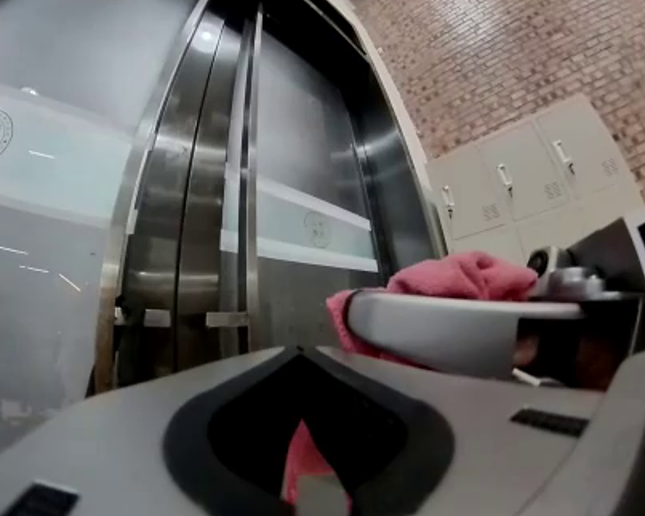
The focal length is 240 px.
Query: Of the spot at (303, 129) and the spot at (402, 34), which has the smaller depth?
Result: The spot at (303, 129) sits closer.
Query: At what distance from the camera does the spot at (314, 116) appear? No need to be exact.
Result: 98 cm, roughly.
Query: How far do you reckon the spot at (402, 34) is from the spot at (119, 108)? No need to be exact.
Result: Roughly 262 cm in a straight line.
